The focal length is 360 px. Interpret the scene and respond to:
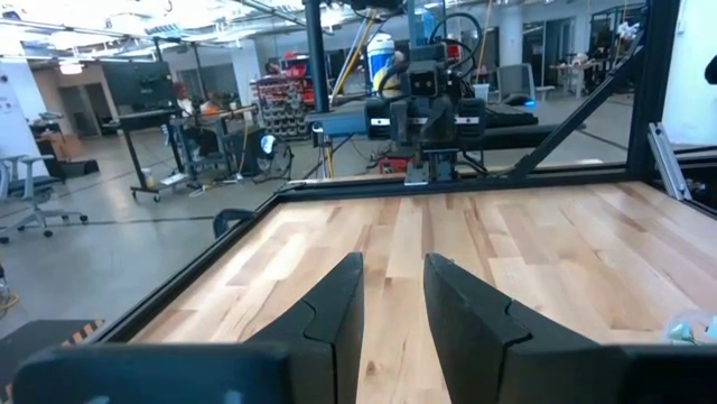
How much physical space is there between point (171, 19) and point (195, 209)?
6.772 feet

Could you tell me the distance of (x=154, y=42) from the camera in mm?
3676

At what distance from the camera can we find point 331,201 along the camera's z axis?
2.155 ft

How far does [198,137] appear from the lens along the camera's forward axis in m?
3.492

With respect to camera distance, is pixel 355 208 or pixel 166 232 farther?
pixel 166 232

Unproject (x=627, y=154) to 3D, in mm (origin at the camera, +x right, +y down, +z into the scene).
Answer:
(467, -89, 630)

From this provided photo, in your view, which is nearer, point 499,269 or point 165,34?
point 499,269

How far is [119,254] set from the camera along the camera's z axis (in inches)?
90.69

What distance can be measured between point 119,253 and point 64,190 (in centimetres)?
210.8

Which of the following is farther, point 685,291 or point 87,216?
point 87,216

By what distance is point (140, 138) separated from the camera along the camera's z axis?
13.237ft

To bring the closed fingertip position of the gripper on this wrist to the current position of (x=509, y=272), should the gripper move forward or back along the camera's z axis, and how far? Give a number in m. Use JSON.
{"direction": "forward", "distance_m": 0.294}

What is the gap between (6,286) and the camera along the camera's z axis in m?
2.096

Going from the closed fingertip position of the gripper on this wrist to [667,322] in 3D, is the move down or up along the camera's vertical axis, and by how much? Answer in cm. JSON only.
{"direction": "down", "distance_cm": 8.3}

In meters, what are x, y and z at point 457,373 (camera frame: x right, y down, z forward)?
(0.021, 0.037, 0.080)

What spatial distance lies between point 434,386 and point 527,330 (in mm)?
243

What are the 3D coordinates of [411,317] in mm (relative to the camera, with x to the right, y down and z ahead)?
(48, 108, 350)

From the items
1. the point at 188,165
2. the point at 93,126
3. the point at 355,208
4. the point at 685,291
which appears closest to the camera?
the point at 685,291

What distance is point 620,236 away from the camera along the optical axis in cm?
45.3

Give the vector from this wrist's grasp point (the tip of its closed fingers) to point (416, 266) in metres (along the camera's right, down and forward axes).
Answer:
(0.054, 0.054, 0.322)

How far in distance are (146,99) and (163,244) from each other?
1.700 m

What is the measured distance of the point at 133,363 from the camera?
3.5 centimetres

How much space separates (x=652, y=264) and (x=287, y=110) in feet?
11.250

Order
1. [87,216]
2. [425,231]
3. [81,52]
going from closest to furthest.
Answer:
1. [425,231]
2. [87,216]
3. [81,52]

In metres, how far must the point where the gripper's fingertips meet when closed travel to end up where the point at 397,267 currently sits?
0.328

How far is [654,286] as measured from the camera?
35.6 centimetres

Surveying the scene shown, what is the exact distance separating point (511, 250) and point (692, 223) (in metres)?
0.242
